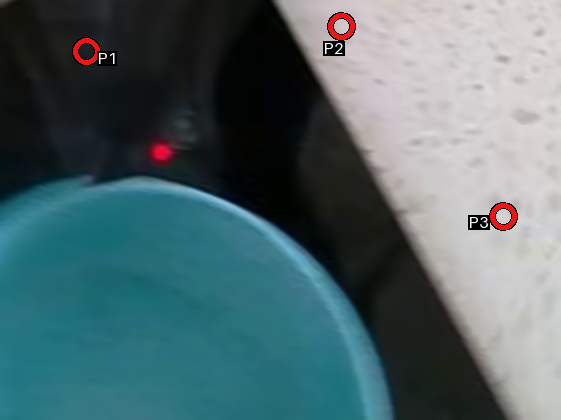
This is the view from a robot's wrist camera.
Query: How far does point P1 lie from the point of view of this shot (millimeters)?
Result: 315 mm
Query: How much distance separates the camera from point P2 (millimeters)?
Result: 326 mm
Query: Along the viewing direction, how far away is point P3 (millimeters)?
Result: 316 mm
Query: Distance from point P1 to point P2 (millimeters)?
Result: 86 mm
